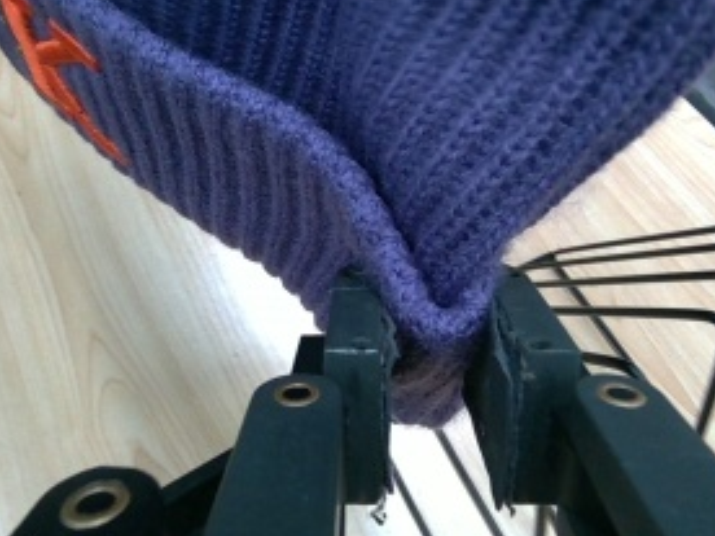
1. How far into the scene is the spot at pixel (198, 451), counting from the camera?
~11.4 in
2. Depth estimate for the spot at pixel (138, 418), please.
~11.7 in
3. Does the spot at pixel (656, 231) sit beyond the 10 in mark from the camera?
yes
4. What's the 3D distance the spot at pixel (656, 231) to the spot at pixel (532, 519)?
~8.4 in
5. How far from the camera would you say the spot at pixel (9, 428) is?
~11.5 in
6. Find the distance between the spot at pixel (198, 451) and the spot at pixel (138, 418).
~1.5 in
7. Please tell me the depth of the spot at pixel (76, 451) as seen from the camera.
~11.3 in
